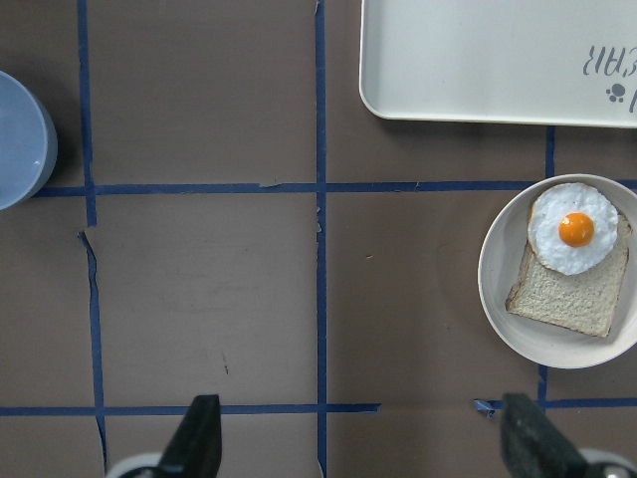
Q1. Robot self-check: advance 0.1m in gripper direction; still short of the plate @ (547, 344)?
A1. Yes.

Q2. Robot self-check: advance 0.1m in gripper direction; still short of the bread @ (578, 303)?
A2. Yes.

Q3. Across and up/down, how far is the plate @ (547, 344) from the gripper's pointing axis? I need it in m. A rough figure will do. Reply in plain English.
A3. The sideways and vertical offset from the gripper's axis to the plate @ (547, 344) is 0.22m right and 0.09m down.

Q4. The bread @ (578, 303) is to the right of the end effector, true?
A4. Yes.

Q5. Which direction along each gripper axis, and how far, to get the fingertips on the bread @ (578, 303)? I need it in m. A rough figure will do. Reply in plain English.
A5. The hand-frame displacement from the fingertips to the bread @ (578, 303) is 0.25m right, 0.04m down and 0.31m forward.

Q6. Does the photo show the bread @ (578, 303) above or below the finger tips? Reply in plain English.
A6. The bread @ (578, 303) appears above the finger tips in the photo.

